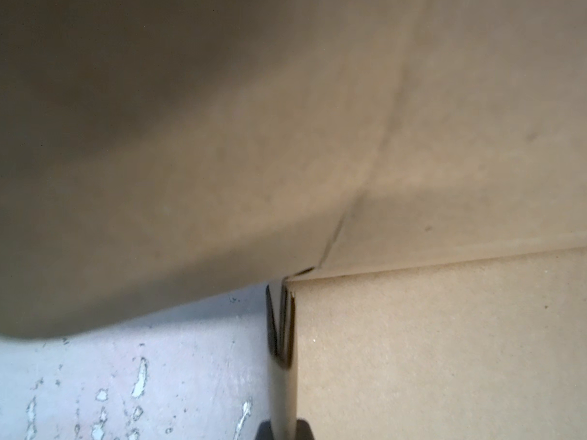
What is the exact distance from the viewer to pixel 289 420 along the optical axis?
0.126 meters

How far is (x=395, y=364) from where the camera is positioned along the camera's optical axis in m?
0.136

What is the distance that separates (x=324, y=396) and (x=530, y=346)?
0.309 ft

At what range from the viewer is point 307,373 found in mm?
132

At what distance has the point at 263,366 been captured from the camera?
0.433 feet

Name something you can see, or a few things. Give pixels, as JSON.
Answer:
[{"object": "thin upright side wall", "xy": [281, 392]}]

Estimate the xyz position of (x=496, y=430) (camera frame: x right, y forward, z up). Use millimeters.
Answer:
(93, 147, -91)

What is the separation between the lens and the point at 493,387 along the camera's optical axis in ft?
0.471

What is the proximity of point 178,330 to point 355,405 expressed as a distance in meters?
0.080

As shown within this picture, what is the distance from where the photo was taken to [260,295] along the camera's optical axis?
0.127 metres

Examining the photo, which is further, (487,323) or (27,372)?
(487,323)

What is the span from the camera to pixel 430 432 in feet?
0.464

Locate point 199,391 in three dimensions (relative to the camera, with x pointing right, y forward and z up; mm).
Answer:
(-39, 129, -67)

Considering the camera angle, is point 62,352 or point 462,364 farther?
point 462,364

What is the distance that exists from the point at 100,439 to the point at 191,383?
0.141 ft

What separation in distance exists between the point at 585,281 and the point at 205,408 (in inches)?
6.75

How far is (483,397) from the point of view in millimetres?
143

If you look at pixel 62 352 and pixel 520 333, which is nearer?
pixel 62 352
